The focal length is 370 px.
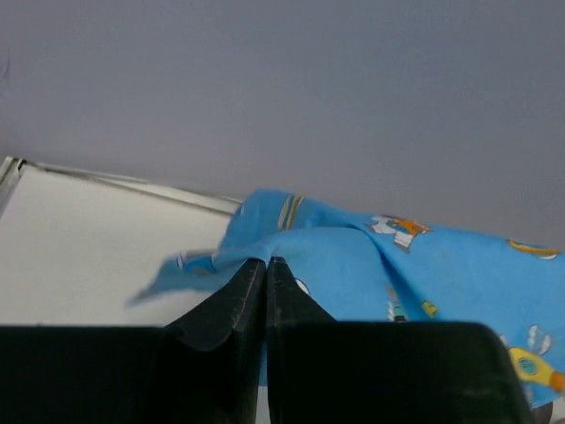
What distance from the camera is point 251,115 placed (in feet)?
1.69

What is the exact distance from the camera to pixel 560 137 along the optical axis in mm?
528

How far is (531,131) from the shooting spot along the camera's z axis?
1.704 feet

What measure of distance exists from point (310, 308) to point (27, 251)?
0.57 metres

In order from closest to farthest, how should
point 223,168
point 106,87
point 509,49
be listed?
point 509,49, point 106,87, point 223,168

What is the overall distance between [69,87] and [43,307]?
294 mm

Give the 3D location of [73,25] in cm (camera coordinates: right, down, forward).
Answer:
(-23.0, -20.6, 41.0)

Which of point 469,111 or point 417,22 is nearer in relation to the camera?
point 417,22

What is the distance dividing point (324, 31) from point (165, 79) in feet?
0.67

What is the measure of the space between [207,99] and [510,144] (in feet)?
1.44

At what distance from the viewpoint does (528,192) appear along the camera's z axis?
64.1cm

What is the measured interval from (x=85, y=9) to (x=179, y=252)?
35.7cm

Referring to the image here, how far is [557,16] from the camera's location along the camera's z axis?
0.39 m

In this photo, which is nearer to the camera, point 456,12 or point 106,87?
point 456,12

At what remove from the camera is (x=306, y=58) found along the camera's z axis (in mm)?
438

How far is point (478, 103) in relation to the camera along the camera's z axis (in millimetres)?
482

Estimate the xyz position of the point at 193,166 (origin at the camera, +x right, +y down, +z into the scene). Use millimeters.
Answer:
(-146, -75, 615)

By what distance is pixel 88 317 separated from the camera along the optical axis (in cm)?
50.6

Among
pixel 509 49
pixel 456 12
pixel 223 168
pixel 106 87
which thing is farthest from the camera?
pixel 223 168

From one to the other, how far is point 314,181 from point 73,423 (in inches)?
24.34

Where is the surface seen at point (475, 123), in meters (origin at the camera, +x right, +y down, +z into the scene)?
(0.266, -0.122, 0.511)

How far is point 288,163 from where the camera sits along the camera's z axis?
1.972 feet

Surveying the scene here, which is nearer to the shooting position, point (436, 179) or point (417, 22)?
point (417, 22)
